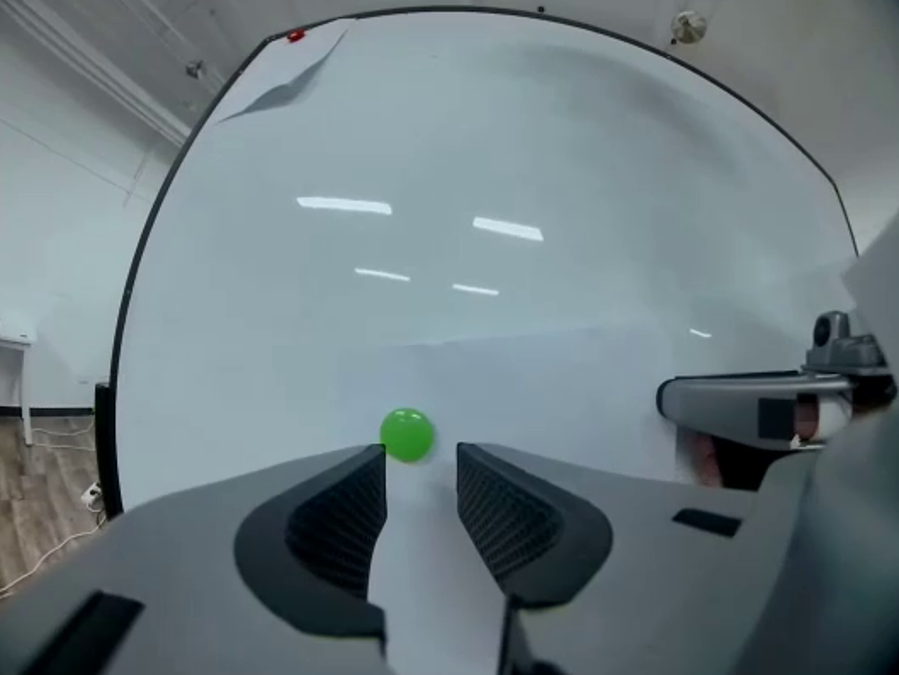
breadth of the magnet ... 31 mm
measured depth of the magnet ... 137 mm
